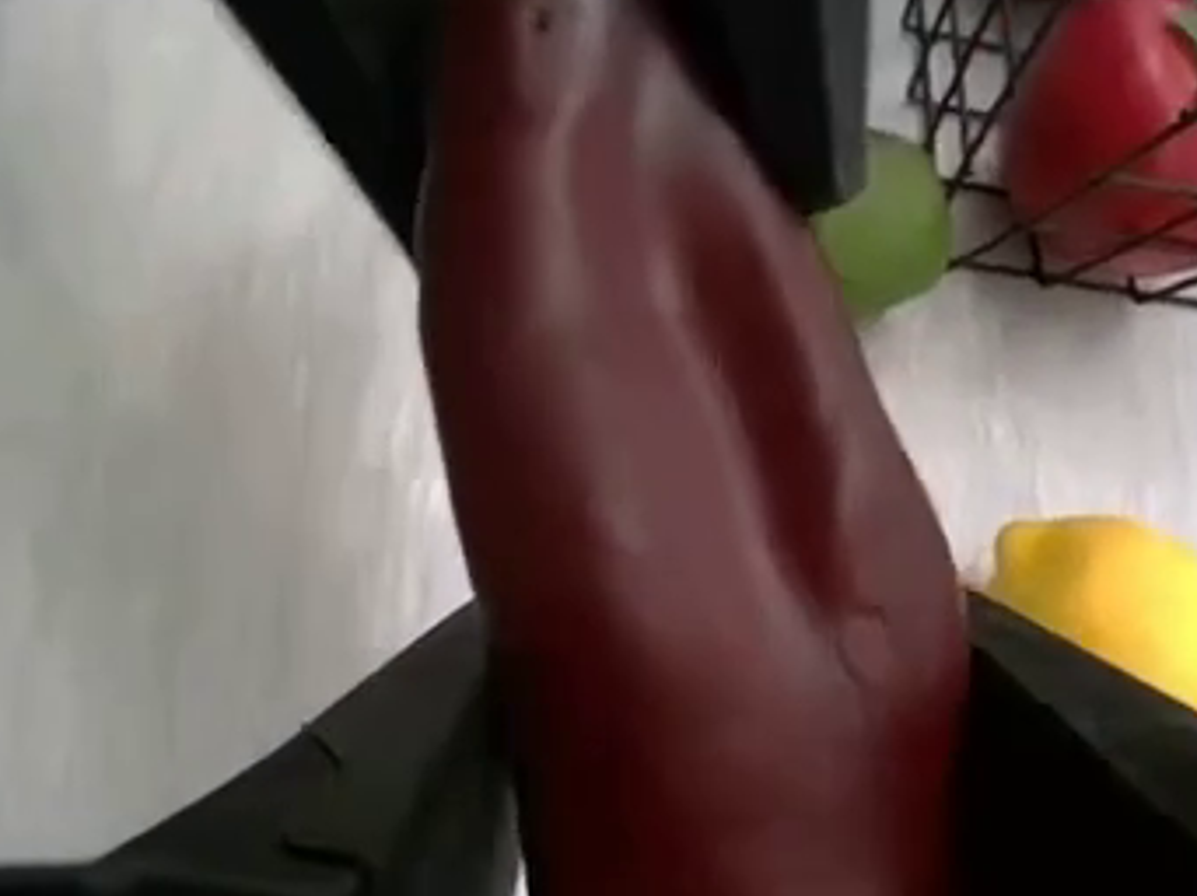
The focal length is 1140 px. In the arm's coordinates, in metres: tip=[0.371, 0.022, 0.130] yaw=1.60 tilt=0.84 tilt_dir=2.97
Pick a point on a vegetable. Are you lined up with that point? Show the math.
Vegetable: pixel (712, 561)
Going straight down, the gripper lands at: (731, 638)
Error right in the image ≈ -0.009 m
Error up in the image ≈ -0.002 m
Image right, in the arm's axes = (cos(yaw), sin(yaw)) = (cos(1.60), sin(1.60)) = (-0.029, 1.000)
Image up, in the arm's axes = (-sin(yaw), cos(yaw)) = (-1.000, -0.029)
Move = error right · image right + error up · image up = -0.009 · (-0.029, 1.000) + (-0.002) · (-1.000, -0.029) = (0.002, -0.009) m
New position = tip + move = (0.371, 0.022) + (0.002, -0.009) = (0.373, 0.013) m
Distance to move = √(0.002² + (-0.009)²) = 0.009 m
Lined up (within 0.02 m)? 0.009 < 0.02, so yes
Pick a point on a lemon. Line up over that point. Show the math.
Lemon: pixel (1114, 582)
Going straight down, the gripper lands at: (731, 638)
Error right in the image ≈ 0.110 m
Error up in the image ≈ 0.044 m
Image right, in the arm's axes = (cos(yaw), sin(yaw)) = (cos(1.60), sin(1.60)) = (-0.029, 1.000)
Image up, in the arm's axes = (-sin(yaw), cos(yaw)) = (-1.000, -0.029)
Move = error right · image right + error up · image up = 0.110 · (-0.029, 1.000) + 0.044 · (-1.000, -0.029) = (-0.047, 0.109) m
New position = tip + move = (0.371, 0.022) + (-0.047, 0.109) = (0.324, 0.131) m
Distance to move = √((-0.047)² + 0.109²) = 0.119 m
Lined up to begin with (within 0.02 m)? 0.119 ≥ 0.02, so no
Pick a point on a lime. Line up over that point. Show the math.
Lime: pixel (880, 232)
Going straight down, the gripper lands at: (731, 638)
Error right in the image ≈ 0.069 m
Error up in the image ≈ 0.124 m
Image right, in the arm's axes = (cos(yaw), sin(yaw)) = (cos(1.60), sin(1.60)) = (-0.029, 1.000)
Image up, in the arm's axes = (-sin(yaw), cos(yaw)) = (-1.000, -0.029)
Move = error right · image right + error up · image up = 0.069 · (-0.029, 1.000) + 0.124 · (-1.000, -0.029) = (-0.126, 0.065) m
New position = tip + move = (0.371, 0.022) + (-0.126, 0.065) = (0.245, 0.087) m
Distance to move = √((-0.126)² + 0.065²) = 0.142 m
Lined up to begin with (within 0.02 m)? 0.142 ≥ 0.02, so no
